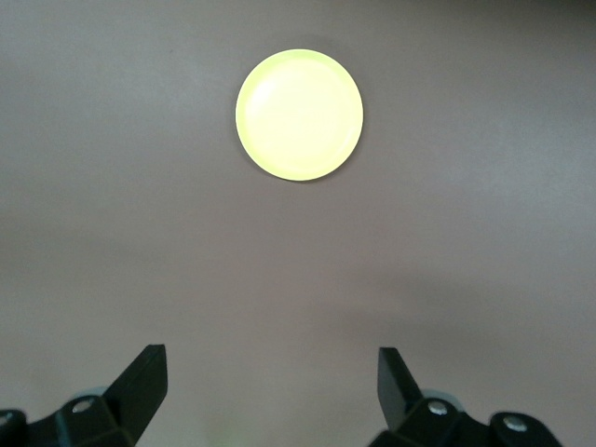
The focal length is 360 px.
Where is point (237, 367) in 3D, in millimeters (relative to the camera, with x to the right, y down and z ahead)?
(-105, 239, 603)

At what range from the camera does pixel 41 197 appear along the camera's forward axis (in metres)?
0.57

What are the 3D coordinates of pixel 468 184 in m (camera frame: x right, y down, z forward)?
(0.256, -0.061, 0.545)

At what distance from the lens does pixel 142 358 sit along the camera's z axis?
135 mm

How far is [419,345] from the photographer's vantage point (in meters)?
0.58

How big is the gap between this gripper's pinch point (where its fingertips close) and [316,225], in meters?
0.41

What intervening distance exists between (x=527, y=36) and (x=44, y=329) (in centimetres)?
88.6

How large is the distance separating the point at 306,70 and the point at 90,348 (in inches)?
22.61

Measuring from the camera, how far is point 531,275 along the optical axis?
56.2cm

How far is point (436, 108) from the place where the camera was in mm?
530

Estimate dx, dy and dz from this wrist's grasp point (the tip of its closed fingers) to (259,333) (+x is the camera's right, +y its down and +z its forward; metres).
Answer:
(-0.057, 0.120, 0.429)

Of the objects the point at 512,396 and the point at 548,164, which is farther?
the point at 512,396

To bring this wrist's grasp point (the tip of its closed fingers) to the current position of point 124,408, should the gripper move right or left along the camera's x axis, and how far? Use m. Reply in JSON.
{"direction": "left", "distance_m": 0.045}

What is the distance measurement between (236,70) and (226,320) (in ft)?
1.29

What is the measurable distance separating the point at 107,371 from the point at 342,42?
0.65 meters

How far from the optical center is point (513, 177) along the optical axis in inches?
21.32

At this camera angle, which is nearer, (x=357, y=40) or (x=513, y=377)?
(x=357, y=40)

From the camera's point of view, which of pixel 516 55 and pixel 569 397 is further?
pixel 569 397

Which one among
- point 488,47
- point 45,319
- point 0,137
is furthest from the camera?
point 45,319

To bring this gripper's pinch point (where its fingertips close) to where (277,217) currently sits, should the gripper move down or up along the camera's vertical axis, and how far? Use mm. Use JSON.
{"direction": "up", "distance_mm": 71}

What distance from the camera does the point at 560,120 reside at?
20.76 inches

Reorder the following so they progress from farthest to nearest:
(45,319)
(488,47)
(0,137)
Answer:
1. (45,319)
2. (0,137)
3. (488,47)

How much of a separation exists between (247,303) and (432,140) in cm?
38.4

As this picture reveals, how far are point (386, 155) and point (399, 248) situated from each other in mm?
144

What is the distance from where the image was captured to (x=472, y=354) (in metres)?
0.58

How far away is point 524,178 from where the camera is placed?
54.1cm

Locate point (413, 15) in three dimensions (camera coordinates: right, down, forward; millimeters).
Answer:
(161, -301, 512)
